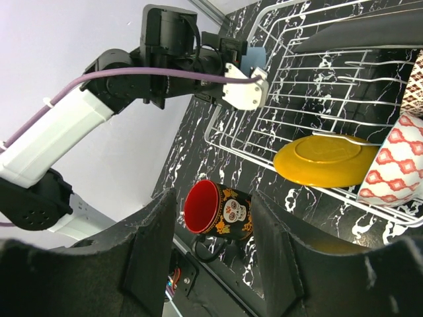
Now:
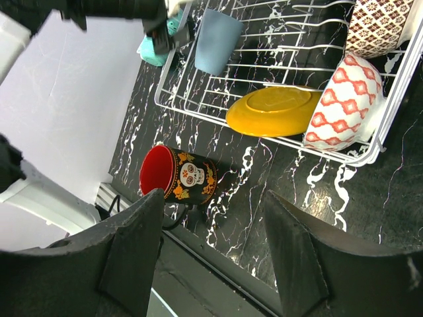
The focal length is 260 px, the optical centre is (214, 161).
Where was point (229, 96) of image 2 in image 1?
[275, 137]
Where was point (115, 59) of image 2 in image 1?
hidden
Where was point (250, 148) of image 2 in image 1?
[294, 190]
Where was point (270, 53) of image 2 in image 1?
[318, 100]
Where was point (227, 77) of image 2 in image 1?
[274, 119]
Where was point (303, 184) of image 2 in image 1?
[348, 234]
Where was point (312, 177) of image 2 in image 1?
[358, 227]
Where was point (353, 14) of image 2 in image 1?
[411, 76]
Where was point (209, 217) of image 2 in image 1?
[247, 254]
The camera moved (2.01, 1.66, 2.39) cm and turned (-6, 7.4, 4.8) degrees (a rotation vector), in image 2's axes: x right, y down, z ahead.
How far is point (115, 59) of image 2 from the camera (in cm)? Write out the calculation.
Same point in image 1: hidden, so can't triangulate
Depth ≈ 80.2 cm
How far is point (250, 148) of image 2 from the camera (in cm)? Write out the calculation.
Same point in image 1: (294, 190)
Lens distortion: small
Without the rotation = (294, 190) rotated by (6, -7.4, -4.8) degrees = (259, 157)
Disparity in x = 259 - 250 = 9 px, too small to triangulate
Depth ≈ 47.2 cm
